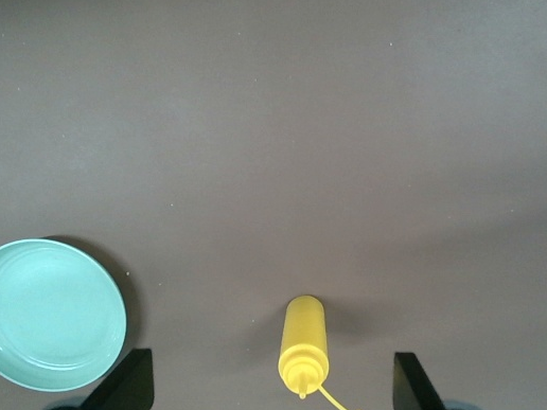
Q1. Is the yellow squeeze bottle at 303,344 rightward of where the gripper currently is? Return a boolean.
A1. True

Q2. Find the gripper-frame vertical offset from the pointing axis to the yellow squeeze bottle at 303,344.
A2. Down 89 mm

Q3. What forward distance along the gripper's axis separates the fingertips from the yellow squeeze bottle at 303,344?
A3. 209 mm

